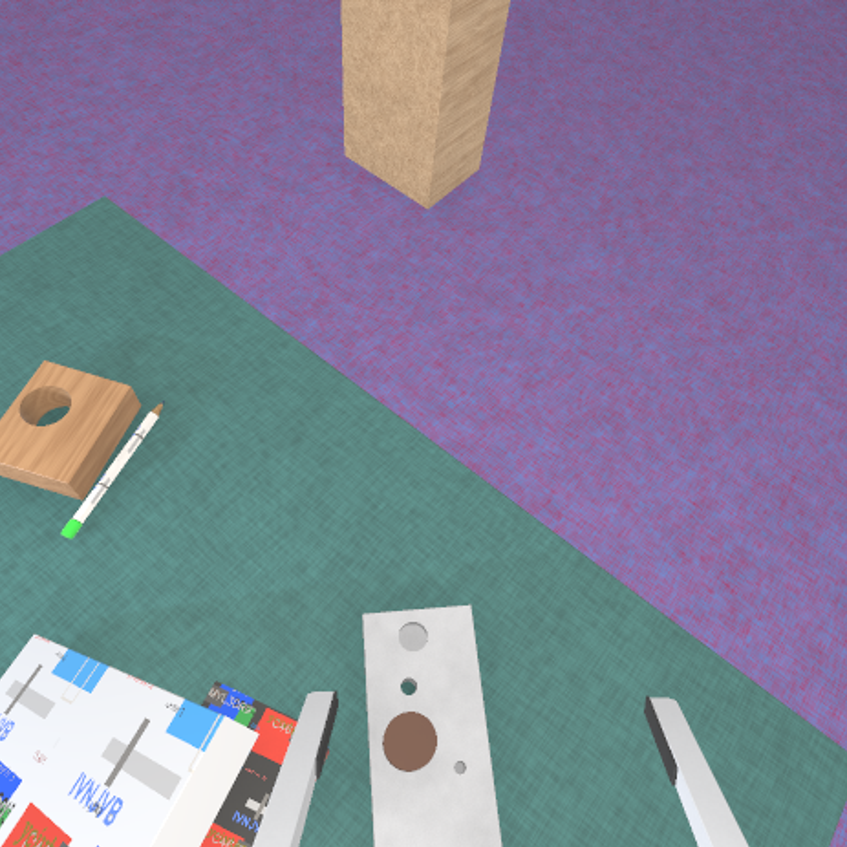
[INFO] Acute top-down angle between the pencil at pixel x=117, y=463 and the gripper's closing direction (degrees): 71
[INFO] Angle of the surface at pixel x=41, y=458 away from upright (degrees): 90
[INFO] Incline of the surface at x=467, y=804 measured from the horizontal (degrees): 0
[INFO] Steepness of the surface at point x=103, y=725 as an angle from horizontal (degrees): 42
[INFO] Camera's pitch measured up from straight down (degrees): 31
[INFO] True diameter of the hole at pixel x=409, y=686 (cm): 1.2
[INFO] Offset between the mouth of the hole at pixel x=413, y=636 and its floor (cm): 0.8
